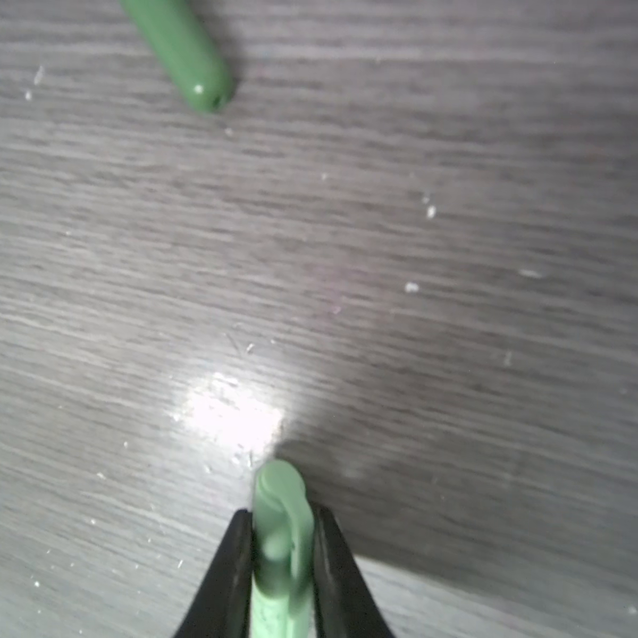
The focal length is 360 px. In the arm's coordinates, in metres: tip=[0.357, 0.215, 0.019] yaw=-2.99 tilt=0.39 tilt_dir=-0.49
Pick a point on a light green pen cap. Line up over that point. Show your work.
Light green pen cap: at (281, 510)
Where the gripper would land: (280, 526)
Gap right in the image ≈ 0.003 m
Gap up in the image ≈ 0.011 m
Image right, in the arm's axes = (cos(yaw), sin(yaw)) = (cos(-2.99), sin(-2.99)) = (-0.989, -0.151)
Image up, in the arm's axes = (-sin(yaw), cos(yaw)) = (0.151, -0.989)
Move = gap right × image right + gap up × image up = 0.003 × (-0.989, -0.151) + 0.011 × (0.151, -0.989) = (-0.001, -0.011) m
Target = tip + move = (0.357, 0.215) + (-0.001, -0.011) = (0.356, 0.204) m
Distance to move = √((-0.001)² + (-0.011)²) = 0.011 m
Already lined up (within 0.02 m)? 0.011 < 0.02, so yes
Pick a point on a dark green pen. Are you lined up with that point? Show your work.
Dark green pen: at (178, 38)
Where the gripper would land: (280, 526)
Gap right in the image ≈ -0.016 m
Gap up in the image ≈ 0.105 m
Image right, in the arm's axes = (cos(yaw), sin(yaw)) = (cos(-2.99), sin(-2.99)) = (-0.989, -0.151)
Image up, in the arm's axes = (-sin(yaw), cos(yaw)) = (0.151, -0.989)
Move = gap right × image right + gap up × image up = -0.016 × (-0.989, -0.151) + 0.105 × (0.151, -0.989) = (0.032, -0.101) m
Target = tip + move = (0.357, 0.215) + (0.032, -0.101) = (0.389, 0.114) m
Distance to move = √(0.032² + (-0.101)²) = 0.106 m
Lined up (within 0.02 m)? 0.106 ≥ 0.02, so no
